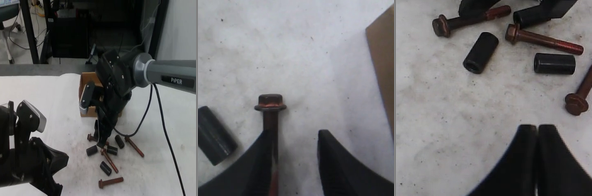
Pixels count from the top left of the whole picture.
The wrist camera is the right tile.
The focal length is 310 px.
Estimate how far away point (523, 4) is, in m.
0.313
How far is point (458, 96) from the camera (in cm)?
24.7
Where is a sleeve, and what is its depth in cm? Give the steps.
Pixel: (553, 62)
Edges: (533, 63), (575, 65)
Apparent size = sqrt((575 - 533)^2 + (65 - 63)^2) = 42 px
Physical size ≈ 3.6 cm
Distance from the camera = focal length * physical size / apparent size = 310 * 3.6 / 42 = 26.6 cm
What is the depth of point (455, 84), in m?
0.252
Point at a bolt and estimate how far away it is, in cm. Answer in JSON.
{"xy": [585, 83], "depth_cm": 26.9}
